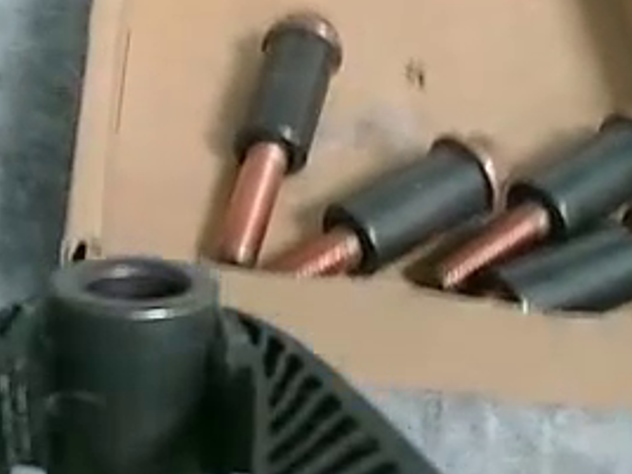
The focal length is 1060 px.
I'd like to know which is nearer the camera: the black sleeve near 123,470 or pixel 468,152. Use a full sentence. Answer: From the camera's viewpoint, the closer of the black sleeve near 123,470 and pixel 468,152 is the black sleeve near 123,470.
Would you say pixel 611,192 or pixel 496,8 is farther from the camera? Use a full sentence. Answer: Between pixel 496,8 and pixel 611,192, the one that lies farther from the camera is pixel 496,8.
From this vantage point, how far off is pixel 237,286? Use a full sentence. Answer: Relative to the camera, pixel 237,286 sits at a depth of 192mm.
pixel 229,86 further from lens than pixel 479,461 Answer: Yes
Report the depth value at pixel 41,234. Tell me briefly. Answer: In camera coordinates, pixel 41,234 has a depth of 230mm.
